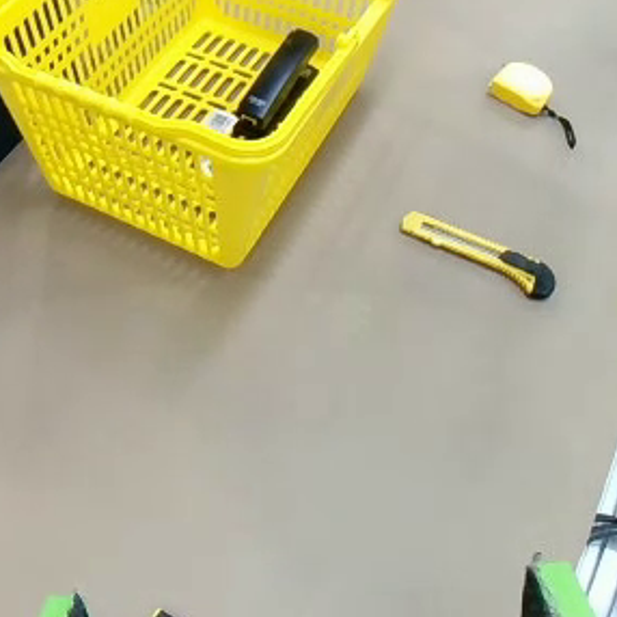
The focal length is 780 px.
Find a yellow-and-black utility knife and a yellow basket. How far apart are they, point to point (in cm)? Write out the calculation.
Yellow-and-black utility knife: at (512, 264), depth ≈ 65.0 cm
Yellow basket: at (139, 26), depth ≈ 68.4 cm
Gap across the image ≈ 40.3 cm
Depth gap = 68.4 - 65.0 = 3.4 cm
Total distance = √(gap across the image² + depth gap²) = √(40.3² + 3.4²) = 40.4 cm
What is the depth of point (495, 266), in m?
0.656
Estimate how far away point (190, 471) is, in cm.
56.0
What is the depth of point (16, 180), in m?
0.675
